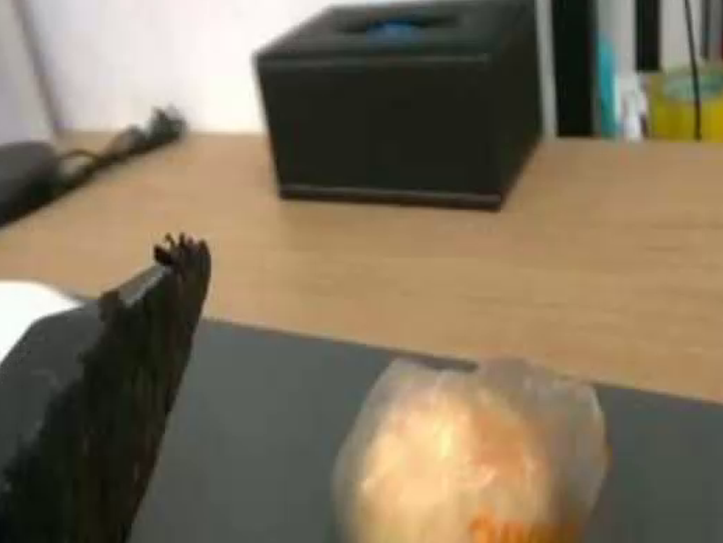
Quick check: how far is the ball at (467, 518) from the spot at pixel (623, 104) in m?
0.725

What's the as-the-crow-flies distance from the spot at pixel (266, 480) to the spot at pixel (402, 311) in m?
0.125

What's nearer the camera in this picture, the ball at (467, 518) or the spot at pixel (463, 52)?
ball at (467, 518)

